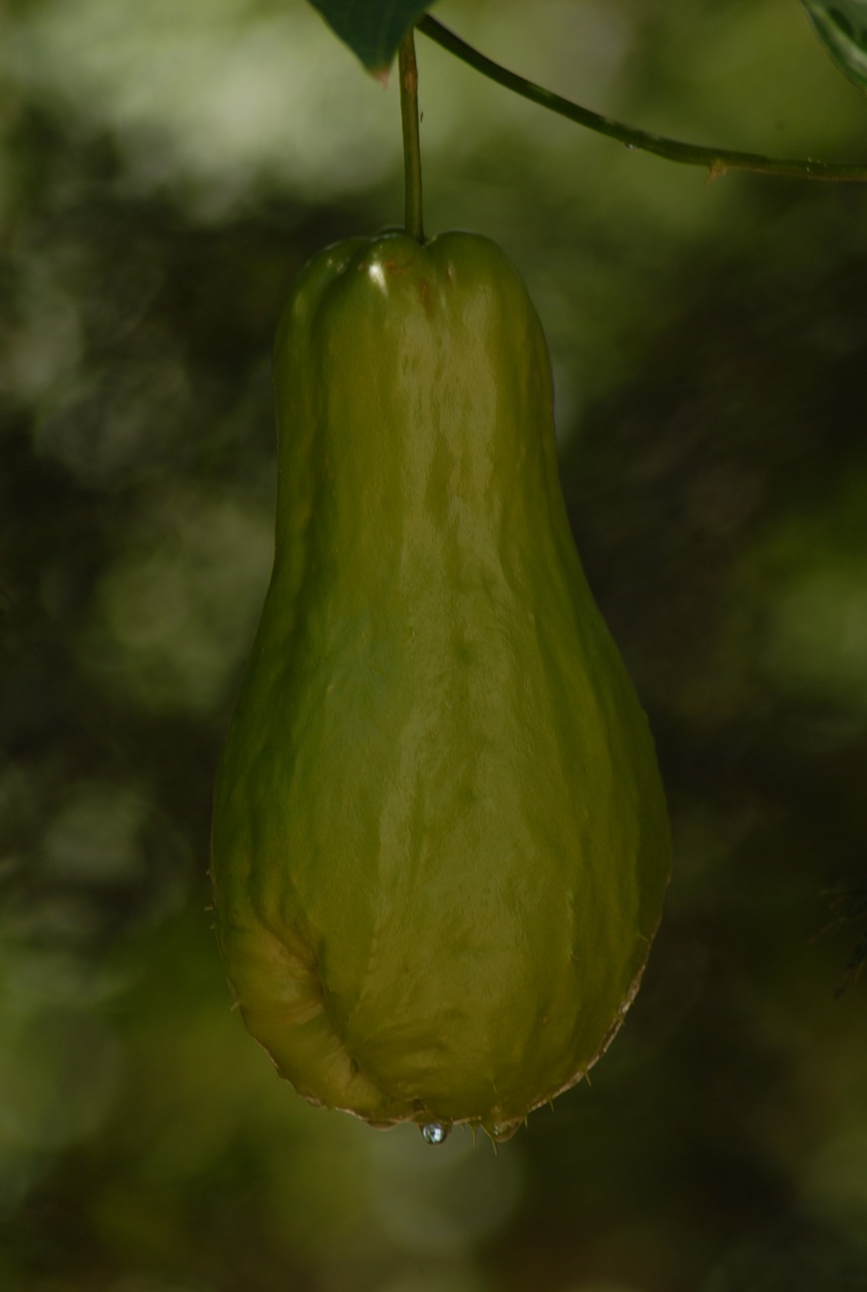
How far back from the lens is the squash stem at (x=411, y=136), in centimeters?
~36.5 cm
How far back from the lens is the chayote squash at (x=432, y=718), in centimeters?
~34.7 cm
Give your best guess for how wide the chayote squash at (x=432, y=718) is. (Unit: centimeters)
~6.7 cm
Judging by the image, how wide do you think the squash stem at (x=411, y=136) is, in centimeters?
~0.3 cm
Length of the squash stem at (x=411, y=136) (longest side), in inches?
~1.4 in
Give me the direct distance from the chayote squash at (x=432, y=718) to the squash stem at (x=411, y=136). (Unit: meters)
~0.100 m
